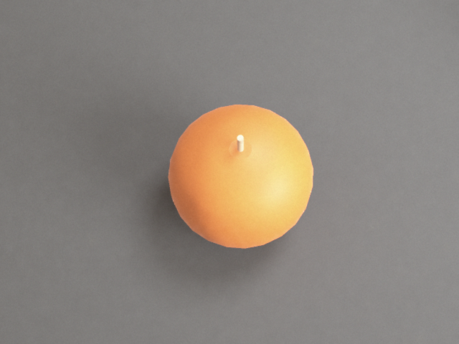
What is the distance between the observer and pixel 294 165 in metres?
0.261

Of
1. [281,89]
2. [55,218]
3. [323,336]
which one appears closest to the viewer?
[323,336]

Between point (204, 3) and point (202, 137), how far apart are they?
0.120 metres

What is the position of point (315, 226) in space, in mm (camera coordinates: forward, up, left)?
(303, -26, -40)

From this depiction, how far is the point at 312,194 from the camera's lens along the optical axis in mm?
310

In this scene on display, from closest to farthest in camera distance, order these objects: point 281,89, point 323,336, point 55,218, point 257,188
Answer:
1. point 257,188
2. point 323,336
3. point 55,218
4. point 281,89

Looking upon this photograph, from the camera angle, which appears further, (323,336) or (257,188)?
(323,336)

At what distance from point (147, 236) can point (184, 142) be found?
0.193 feet

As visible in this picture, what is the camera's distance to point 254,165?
0.833 ft

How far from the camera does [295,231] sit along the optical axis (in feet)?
0.993

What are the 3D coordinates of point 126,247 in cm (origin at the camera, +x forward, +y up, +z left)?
(30.1, -3.5, 4.8)

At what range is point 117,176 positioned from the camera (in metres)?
0.315

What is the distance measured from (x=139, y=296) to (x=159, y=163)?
2.59 inches

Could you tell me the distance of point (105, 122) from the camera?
0.327 metres

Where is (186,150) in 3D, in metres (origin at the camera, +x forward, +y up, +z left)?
(0.264, 0.009, 0.018)

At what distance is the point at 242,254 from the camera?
0.299 m

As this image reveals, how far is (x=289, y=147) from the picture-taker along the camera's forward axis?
262 millimetres

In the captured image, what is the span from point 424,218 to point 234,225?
101 mm

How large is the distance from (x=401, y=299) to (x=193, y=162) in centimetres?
11.4

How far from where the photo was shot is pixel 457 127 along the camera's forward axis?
32.1 cm

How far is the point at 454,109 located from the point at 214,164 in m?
0.142

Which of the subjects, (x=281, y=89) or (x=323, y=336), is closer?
(x=323, y=336)
